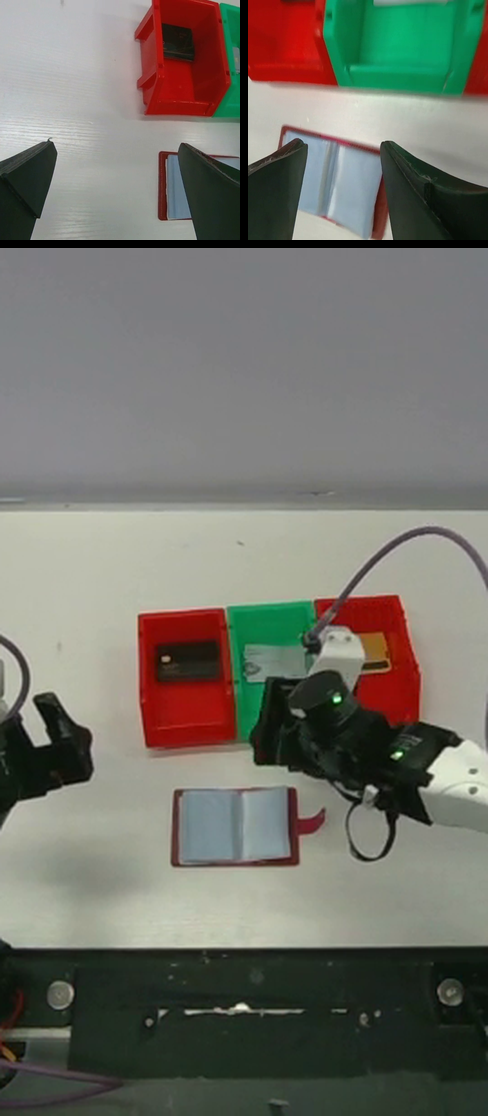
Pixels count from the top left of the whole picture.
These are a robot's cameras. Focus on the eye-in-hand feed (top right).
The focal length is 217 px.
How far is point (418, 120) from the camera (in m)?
0.234
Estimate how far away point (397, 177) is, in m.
0.103
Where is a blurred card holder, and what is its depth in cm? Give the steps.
Position in the image: (351, 185)
Edges: (318, 215), (338, 138)
Apparent size = √((338 − 318)² + (215 − 138)²) = 80 px
Physical size ≈ 10.0 cm
Distance = focal length × physical size / apparent size = 217 × 10.0 / 80 = 27.1 cm
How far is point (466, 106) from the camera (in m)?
0.218
